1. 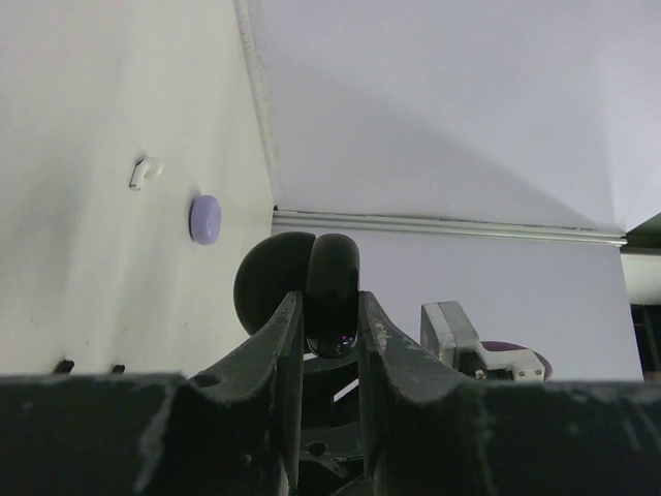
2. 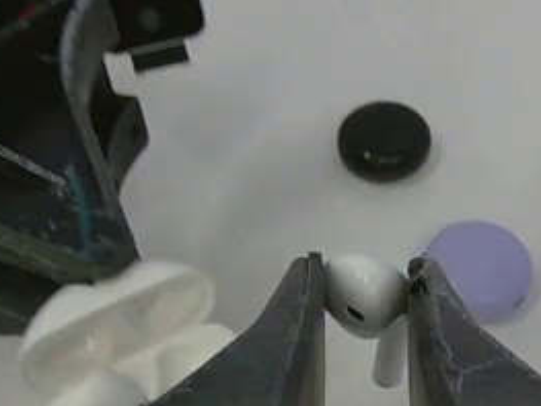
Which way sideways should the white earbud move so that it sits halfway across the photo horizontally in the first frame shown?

Right

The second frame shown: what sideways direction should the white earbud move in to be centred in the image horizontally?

Left

